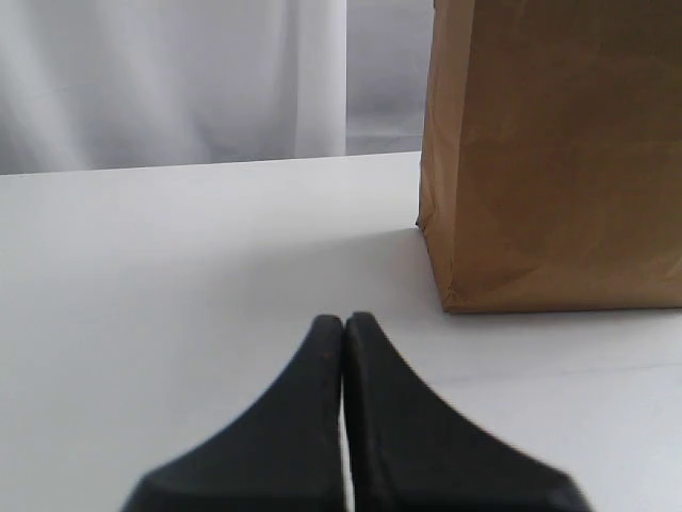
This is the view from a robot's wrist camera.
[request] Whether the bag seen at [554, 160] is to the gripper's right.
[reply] yes
